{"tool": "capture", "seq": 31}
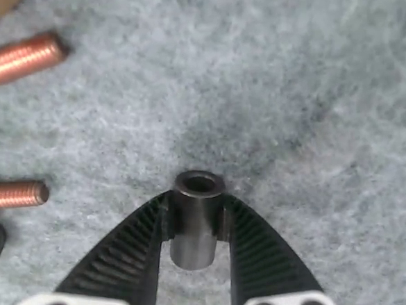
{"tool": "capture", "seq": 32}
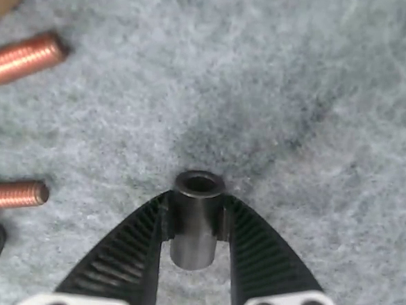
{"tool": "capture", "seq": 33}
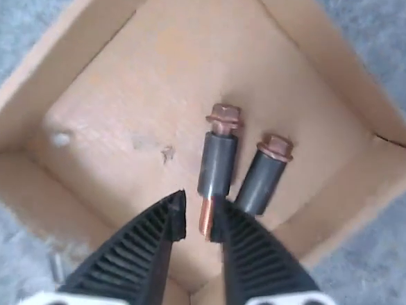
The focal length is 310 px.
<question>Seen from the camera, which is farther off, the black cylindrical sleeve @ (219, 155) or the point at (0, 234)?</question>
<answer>The point at (0, 234)</answer>
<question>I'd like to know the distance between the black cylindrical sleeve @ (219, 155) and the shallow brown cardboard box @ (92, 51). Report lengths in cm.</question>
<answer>8.6 centimetres</answer>
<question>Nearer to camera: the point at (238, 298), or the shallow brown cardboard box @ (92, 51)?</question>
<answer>The point at (238, 298)</answer>
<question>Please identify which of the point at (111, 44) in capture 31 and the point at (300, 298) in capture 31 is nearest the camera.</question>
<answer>The point at (300, 298) in capture 31</answer>
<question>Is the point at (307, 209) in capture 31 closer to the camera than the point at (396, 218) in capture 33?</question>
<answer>Yes</answer>
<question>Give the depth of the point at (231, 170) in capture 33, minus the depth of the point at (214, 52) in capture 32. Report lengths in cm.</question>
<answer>6.2 centimetres</answer>
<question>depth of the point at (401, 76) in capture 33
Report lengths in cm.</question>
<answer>15.9 centimetres</answer>
